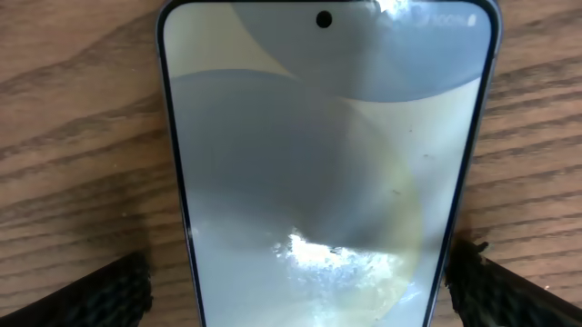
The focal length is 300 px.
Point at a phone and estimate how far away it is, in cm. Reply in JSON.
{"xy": [317, 163], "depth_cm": 7.5}
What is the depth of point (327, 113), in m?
0.070
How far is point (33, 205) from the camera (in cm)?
9.3
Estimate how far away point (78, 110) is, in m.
0.081
